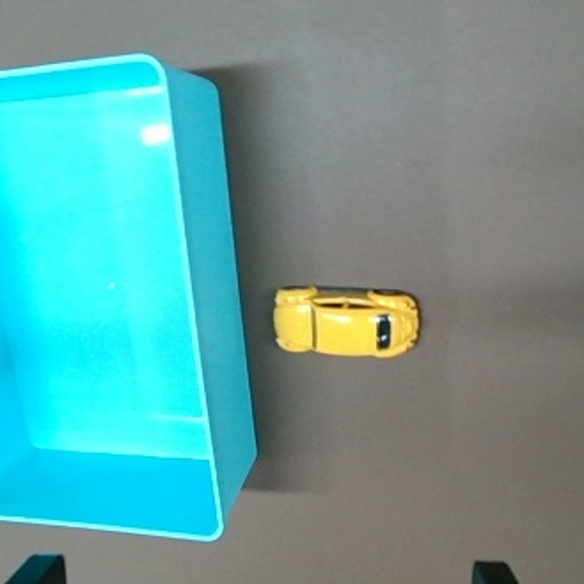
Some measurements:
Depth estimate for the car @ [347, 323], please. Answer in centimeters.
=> Estimated at 48.8 centimeters.
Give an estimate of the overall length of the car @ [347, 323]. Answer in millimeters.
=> That's around 106 millimeters.
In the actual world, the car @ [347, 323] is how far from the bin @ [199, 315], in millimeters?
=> Roughly 105 millimeters in a straight line.
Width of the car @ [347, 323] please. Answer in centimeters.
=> 4.7 centimeters or so.
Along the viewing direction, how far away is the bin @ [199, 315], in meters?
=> Looks like 0.449 meters.
